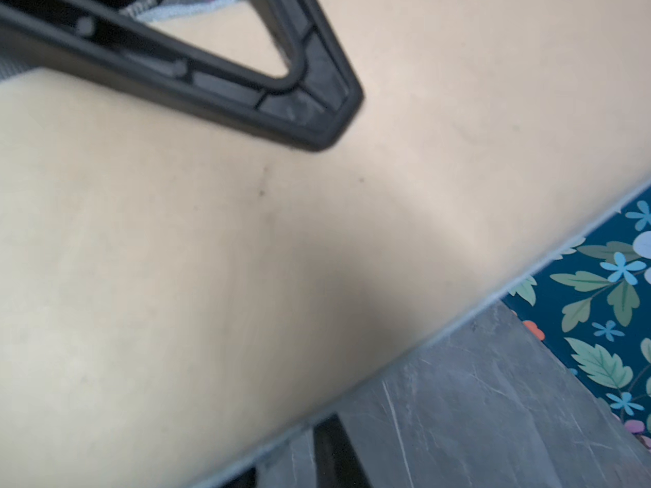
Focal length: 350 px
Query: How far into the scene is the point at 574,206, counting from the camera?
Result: 93 mm.
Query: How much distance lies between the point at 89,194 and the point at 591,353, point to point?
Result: 597 mm.
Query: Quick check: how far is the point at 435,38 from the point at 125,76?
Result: 75 mm.
